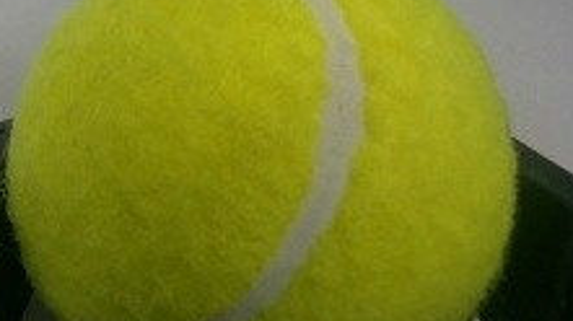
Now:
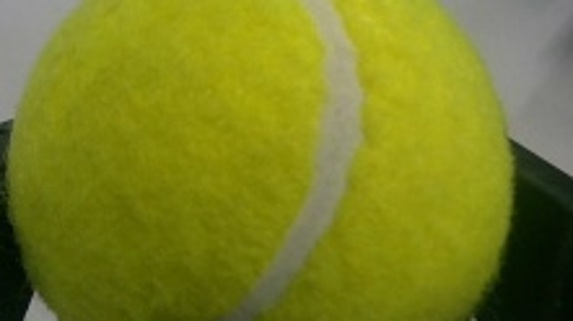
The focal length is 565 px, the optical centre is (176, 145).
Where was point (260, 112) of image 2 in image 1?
moved
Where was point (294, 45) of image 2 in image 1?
moved
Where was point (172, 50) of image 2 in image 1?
moved
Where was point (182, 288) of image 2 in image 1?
on the gripper
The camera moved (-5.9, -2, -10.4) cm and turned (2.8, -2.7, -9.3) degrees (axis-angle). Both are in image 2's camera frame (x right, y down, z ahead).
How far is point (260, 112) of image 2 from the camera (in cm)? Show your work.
In image 1: it moved, so can't triangulate
Depth by eye ≈ 4.3 cm
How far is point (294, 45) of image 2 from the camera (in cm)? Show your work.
In image 1: it moved, so can't triangulate
Depth by eye ≈ 4.4 cm
